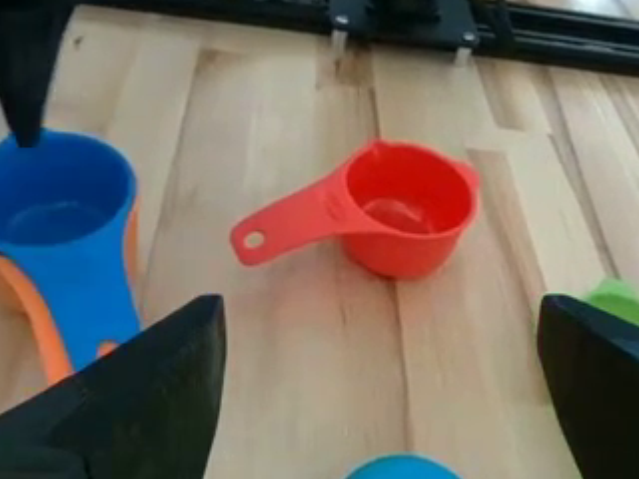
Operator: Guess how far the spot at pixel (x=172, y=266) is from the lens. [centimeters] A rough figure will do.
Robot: 36
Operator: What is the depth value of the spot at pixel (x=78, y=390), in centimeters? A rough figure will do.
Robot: 7
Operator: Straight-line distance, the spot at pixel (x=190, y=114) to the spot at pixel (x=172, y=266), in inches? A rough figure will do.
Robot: 5
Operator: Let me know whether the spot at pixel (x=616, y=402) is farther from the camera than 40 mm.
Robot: yes
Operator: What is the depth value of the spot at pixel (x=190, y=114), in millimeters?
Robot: 449
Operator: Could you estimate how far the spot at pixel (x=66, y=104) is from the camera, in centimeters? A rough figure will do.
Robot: 44
